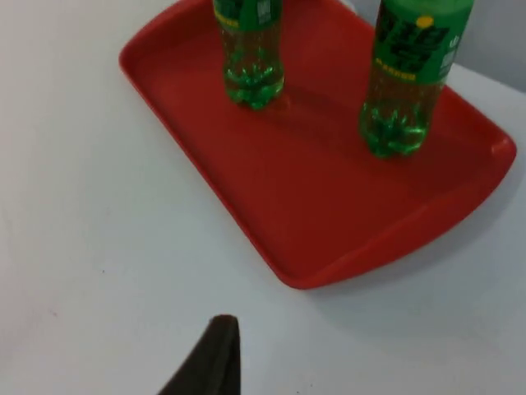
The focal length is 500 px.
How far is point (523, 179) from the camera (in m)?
0.454
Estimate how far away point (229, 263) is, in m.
0.421
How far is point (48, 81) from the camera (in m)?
0.555
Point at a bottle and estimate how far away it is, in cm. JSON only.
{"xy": [419, 32], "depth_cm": 35.2}
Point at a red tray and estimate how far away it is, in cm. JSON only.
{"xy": [329, 213], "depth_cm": 43.9}
